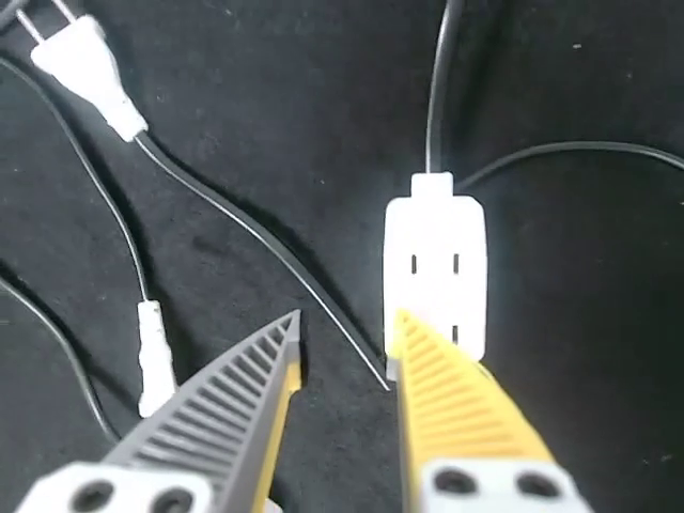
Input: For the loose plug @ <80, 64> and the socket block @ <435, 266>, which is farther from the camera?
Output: the loose plug
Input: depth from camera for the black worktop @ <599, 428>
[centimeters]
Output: about 16.0 cm
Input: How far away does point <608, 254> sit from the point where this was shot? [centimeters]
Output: about 15.3 cm
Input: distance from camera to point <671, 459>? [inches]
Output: about 6.2 in
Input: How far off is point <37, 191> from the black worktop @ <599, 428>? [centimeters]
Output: about 21.4 cm
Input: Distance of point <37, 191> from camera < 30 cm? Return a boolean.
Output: true
